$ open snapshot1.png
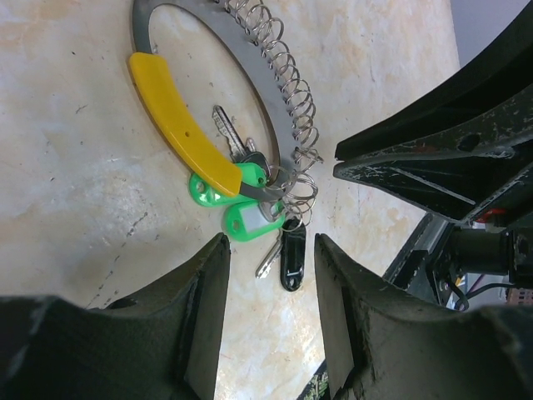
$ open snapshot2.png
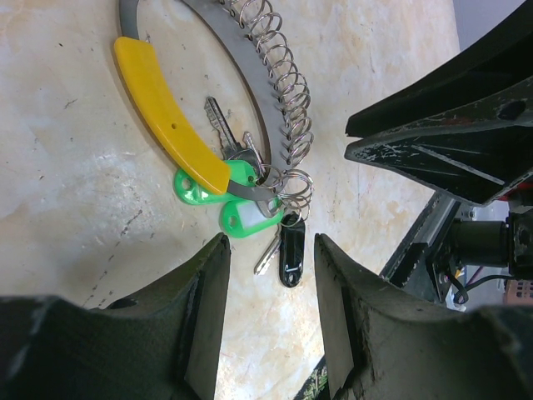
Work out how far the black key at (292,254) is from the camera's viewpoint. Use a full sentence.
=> Seen from the camera, the black key at (292,254) lies at a depth of 21.4 cm.
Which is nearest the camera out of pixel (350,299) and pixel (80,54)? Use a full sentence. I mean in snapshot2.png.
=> Between pixel (350,299) and pixel (80,54), the lens is nearest to pixel (350,299).
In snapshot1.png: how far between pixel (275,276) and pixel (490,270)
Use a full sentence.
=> From pixel (275,276) to pixel (490,270) it is 35.4 cm.
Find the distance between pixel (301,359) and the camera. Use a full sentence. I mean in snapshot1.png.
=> In camera coordinates, pixel (301,359) has a depth of 22.6 cm.
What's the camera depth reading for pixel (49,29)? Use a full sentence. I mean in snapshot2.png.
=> From the lens, pixel (49,29) is about 12.1 cm away.
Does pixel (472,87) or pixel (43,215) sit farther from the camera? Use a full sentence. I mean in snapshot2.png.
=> Between pixel (472,87) and pixel (43,215), the more distant from the lens is pixel (472,87).
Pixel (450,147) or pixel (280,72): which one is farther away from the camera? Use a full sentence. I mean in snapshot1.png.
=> Seen from the camera, of pixel (450,147) and pixel (280,72) the further one is pixel (280,72).
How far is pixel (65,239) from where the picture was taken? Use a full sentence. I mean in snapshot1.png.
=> The range from the camera to pixel (65,239) is 12.5 cm.
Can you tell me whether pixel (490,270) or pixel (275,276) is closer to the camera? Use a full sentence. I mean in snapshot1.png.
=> Out of pixel (490,270) and pixel (275,276), closest to the camera is pixel (275,276).
